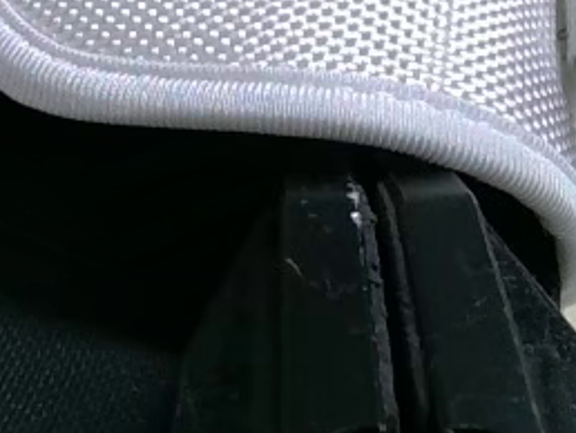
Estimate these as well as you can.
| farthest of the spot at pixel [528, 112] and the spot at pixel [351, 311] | The spot at pixel [528, 112]. |
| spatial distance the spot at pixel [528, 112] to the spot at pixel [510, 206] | 0.01 meters. |
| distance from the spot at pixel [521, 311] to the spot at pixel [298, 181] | 0.02 meters. |
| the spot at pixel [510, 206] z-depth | 0.09 meters. |
